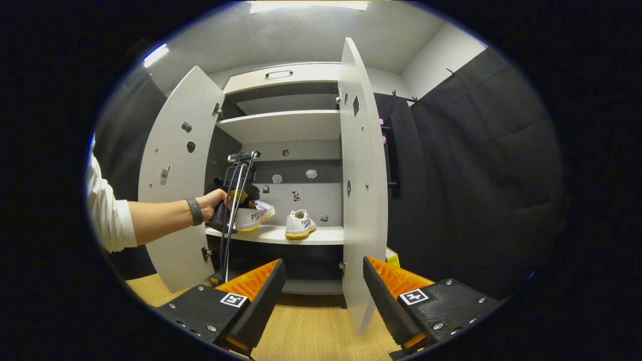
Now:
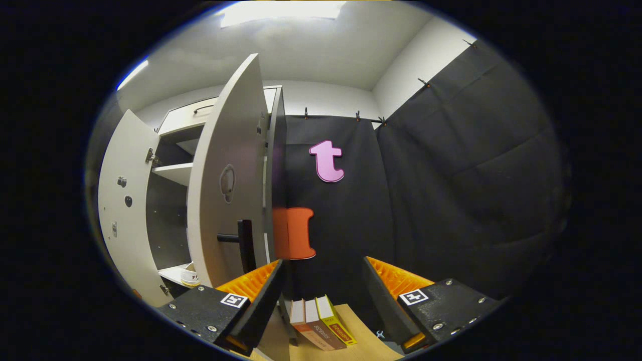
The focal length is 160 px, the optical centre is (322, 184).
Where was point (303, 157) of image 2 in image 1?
hidden
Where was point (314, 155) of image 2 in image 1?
hidden
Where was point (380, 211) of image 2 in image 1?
[418, 174]
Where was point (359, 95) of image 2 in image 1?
[390, 77]
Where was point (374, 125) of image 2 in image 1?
[409, 103]
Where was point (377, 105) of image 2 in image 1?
[407, 87]
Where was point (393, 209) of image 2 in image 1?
[427, 174]
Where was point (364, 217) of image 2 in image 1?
[405, 178]
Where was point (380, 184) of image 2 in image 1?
[417, 152]
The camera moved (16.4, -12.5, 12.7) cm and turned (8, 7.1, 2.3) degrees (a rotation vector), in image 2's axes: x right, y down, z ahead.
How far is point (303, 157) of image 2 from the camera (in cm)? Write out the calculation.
Same point in image 1: hidden, so can't triangulate
Depth by eye ≈ 86.2 cm
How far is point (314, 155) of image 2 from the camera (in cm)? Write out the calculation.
Same point in image 1: hidden, so can't triangulate
Depth by eye ≈ 87.6 cm
